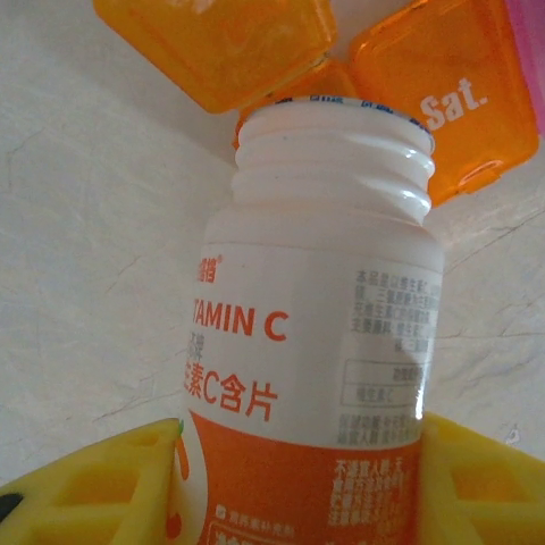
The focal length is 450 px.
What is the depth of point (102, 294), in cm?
13.6
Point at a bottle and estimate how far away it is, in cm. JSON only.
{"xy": [317, 303], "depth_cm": 6.9}
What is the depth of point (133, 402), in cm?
16.0
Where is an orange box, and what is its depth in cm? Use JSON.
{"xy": [437, 61], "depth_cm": 8.5}
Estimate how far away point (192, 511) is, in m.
0.072
